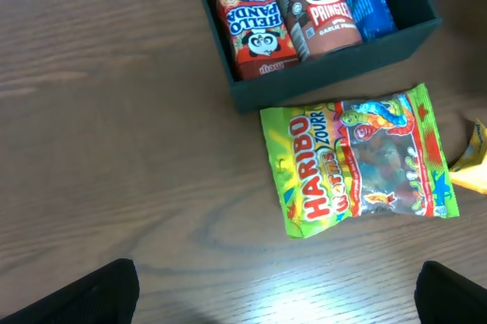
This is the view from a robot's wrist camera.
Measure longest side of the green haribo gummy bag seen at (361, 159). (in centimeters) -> About 17.6 cm
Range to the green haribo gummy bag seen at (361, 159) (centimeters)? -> About 30.0 cm
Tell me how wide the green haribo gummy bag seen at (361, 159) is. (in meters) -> About 0.120 m
